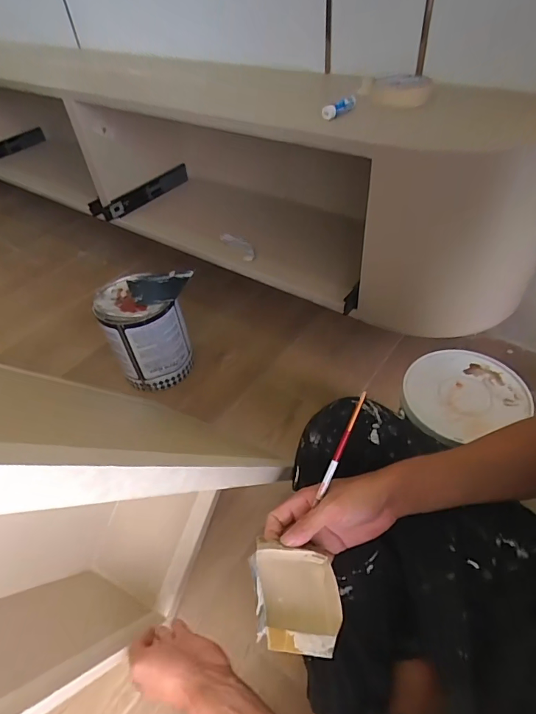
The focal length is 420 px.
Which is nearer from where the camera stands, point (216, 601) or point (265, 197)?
point (216, 601)

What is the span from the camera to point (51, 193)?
1.129 meters

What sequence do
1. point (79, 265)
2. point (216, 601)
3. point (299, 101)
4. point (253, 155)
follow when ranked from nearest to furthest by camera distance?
1. point (216, 601)
2. point (299, 101)
3. point (253, 155)
4. point (79, 265)

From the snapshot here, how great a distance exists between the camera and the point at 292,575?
1.373 feet

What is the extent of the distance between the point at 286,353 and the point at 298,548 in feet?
1.841

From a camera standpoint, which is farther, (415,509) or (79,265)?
(79,265)

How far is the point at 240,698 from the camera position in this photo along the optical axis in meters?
0.393

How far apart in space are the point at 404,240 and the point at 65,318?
0.895m

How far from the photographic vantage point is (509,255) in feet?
2.195

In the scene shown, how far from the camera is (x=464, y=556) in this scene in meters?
0.478

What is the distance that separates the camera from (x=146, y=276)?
0.882 metres

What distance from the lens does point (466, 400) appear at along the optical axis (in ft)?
2.009

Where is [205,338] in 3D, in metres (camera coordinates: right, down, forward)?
(-0.154, -0.044, 1.035)

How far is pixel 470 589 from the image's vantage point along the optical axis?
451 mm

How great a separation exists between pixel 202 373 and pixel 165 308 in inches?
9.40

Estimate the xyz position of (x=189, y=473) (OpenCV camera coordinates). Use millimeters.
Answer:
(-56, 83, 301)

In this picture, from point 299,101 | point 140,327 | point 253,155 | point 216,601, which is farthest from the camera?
point 253,155

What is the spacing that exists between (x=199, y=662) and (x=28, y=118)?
1527 millimetres

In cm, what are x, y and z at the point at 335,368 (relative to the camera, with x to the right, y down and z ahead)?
(15.3, 2.6, 95.6)

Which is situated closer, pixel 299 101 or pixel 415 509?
pixel 415 509

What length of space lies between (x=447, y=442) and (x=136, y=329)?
1.877 feet

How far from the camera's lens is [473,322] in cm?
72.5

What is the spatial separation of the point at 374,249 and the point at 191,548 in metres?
0.522
